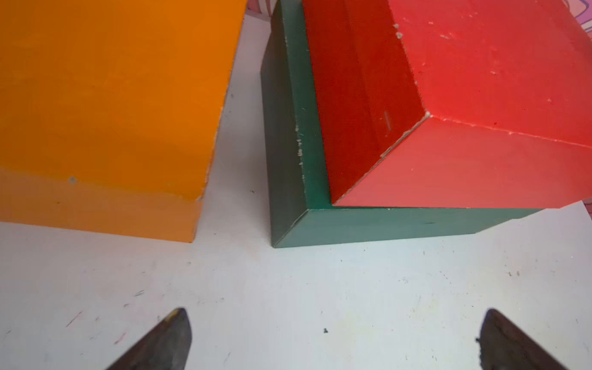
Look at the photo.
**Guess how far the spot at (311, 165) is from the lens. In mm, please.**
~240 millimeters.

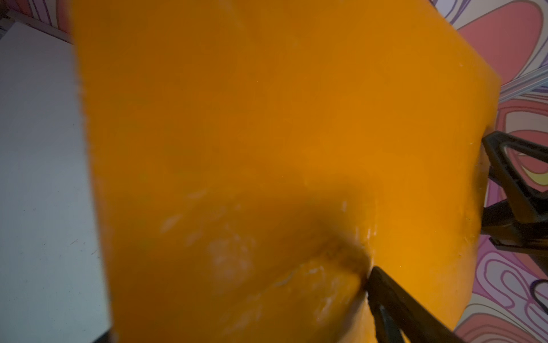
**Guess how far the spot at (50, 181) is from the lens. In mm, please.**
~364 millimeters.

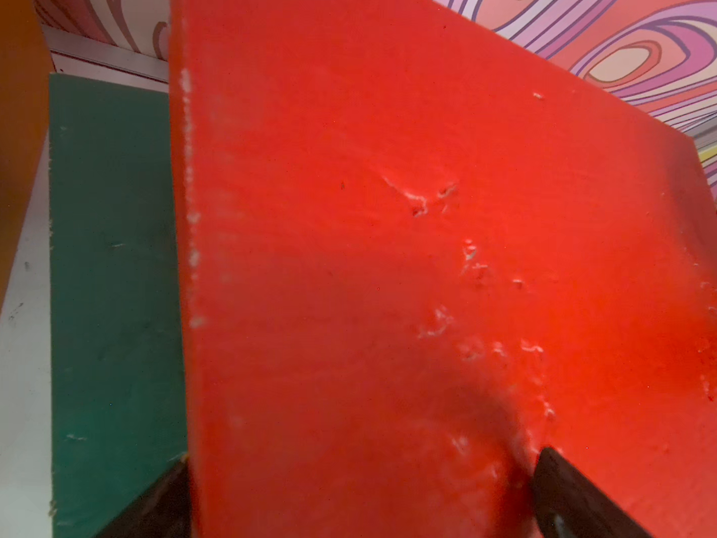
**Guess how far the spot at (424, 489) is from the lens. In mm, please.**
~85 millimeters.

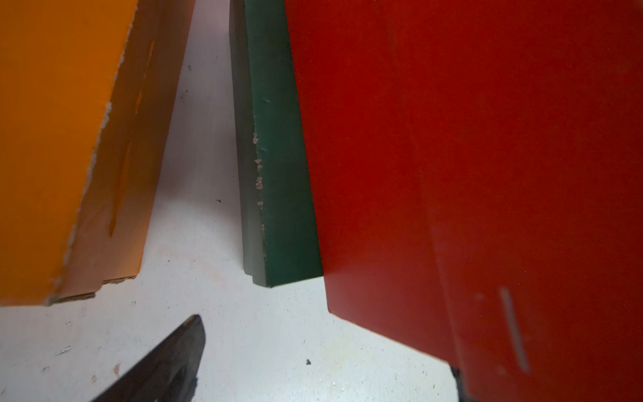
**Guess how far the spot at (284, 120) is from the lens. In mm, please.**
~135 millimeters.

